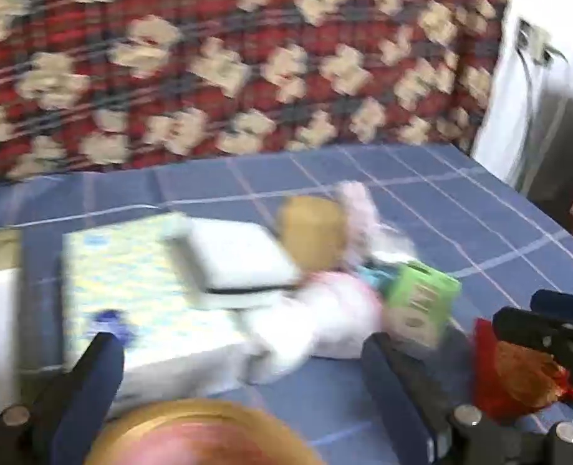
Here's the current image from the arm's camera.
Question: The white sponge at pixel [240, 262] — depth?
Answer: 200 mm, roughly.

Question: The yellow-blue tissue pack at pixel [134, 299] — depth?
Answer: 196 mm, roughly.

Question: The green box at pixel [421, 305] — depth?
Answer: 258 mm, roughly.

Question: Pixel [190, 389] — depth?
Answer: 197 mm, roughly.

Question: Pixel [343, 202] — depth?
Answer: 291 mm, roughly.

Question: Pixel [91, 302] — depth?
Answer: 189 mm, roughly.

